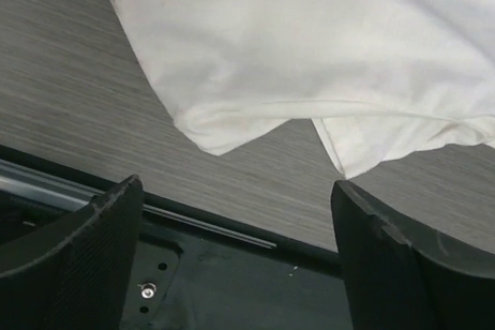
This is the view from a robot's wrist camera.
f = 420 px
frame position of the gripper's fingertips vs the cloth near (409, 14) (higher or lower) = lower
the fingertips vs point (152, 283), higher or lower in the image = higher
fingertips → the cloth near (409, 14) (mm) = 171
